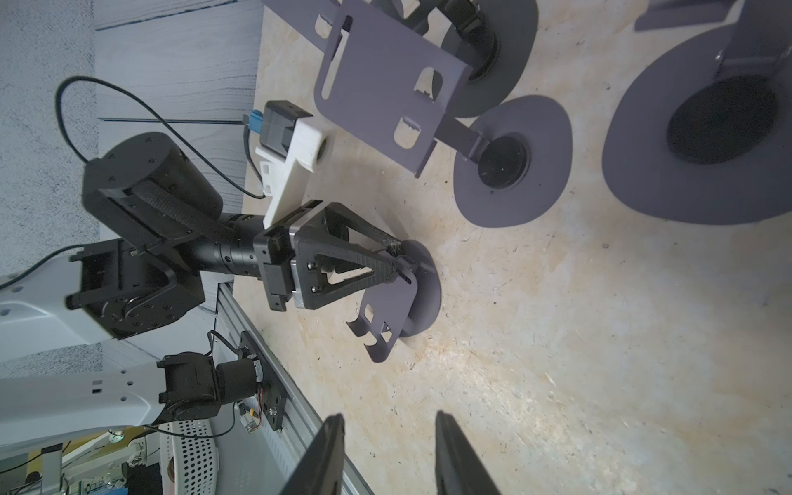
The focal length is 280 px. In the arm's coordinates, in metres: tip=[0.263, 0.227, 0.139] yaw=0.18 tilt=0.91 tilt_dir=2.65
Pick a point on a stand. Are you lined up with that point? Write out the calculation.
Stand: at (398, 300)
Where the gripper would land, going straight down: (529, 352)
Gap right in the image ≈ -0.101 m
Gap up in the image ≈ 0.027 m
Image right, in the arm's axes = (cos(yaw), sin(yaw)) = (cos(0.18), sin(0.18)) = (0.984, 0.179)
Image up, in the arm's axes = (-sin(yaw), cos(yaw)) = (-0.179, 0.984)
Move = gap right × image right + gap up × image up = -0.101 × (0.984, 0.179) + 0.027 × (-0.179, 0.984) = (-0.104, 0.008) m
New position = tip + move = (0.263, 0.227) + (-0.104, 0.008) = (0.159, 0.235) m
Length of the move = √((-0.104)² + 0.008²) = 0.104 m
Lined up (within 0.02 m)? 0.104 ≥ 0.02, so no
